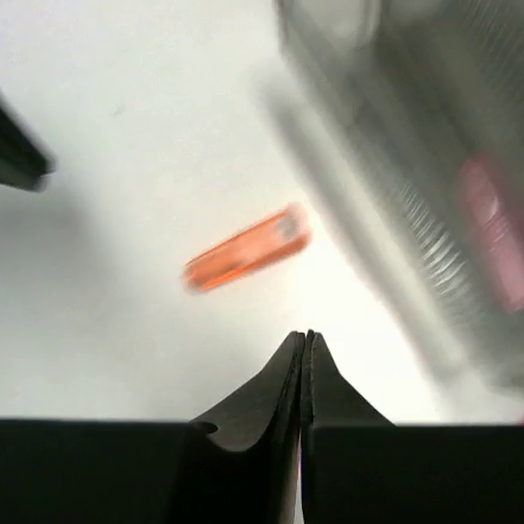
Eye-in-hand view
The span of the orange marker along its longest direction is 8.8 cm.
From the image, the width of the orange marker is estimated at 2.6 cm.
The depth of the orange marker is 30.7 cm.
